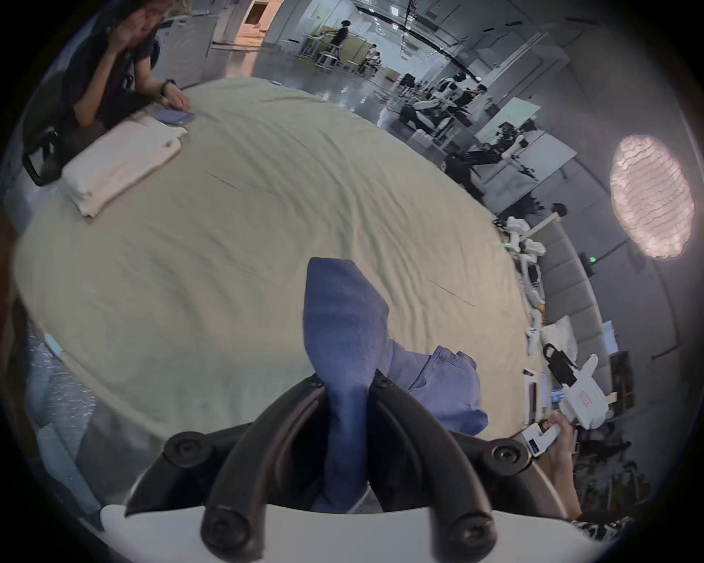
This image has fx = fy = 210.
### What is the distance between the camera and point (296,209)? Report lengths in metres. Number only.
0.357

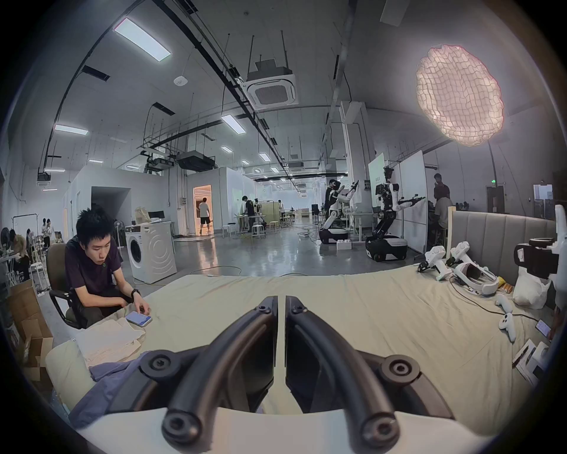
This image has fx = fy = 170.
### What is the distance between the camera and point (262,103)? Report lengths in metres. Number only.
2.937

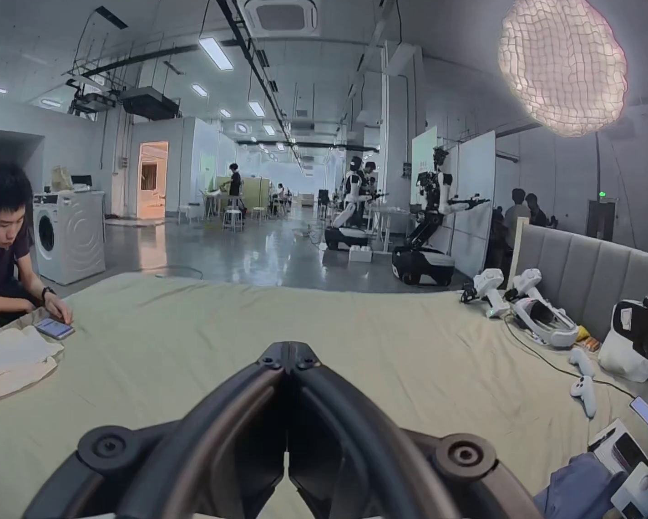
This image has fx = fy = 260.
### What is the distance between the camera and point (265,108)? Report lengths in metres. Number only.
6.630

